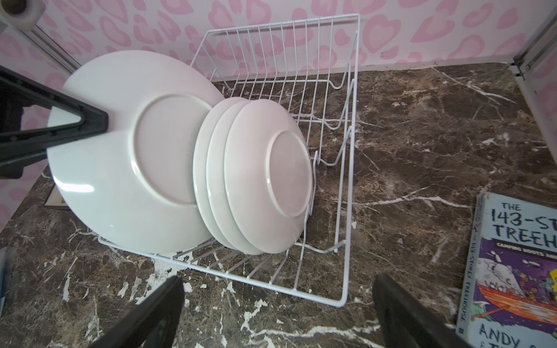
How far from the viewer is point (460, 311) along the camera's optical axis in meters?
0.246

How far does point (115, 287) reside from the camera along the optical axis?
35.3cm

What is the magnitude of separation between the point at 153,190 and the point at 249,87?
1.363ft

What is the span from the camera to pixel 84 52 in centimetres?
58.8

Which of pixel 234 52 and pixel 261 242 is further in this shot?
pixel 234 52

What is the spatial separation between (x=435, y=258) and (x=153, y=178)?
0.371m

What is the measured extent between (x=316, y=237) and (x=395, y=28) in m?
0.437

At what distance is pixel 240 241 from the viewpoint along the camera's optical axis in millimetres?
202

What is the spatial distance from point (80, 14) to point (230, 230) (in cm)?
68.8

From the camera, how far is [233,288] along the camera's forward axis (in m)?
0.316

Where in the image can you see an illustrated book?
[512, 271]

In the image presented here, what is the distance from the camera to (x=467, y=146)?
0.337 m

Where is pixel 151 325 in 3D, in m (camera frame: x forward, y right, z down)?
(0.073, -0.047, 0.053)

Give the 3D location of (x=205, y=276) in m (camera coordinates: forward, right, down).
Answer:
(0.331, -0.121, 0.162)

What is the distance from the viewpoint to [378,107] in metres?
0.408

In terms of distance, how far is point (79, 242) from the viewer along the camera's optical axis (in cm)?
41.3

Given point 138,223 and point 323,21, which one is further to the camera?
point 323,21

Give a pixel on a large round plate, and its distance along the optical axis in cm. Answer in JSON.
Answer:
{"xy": [120, 169], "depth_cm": 15.7}

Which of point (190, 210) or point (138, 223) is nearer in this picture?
point (138, 223)
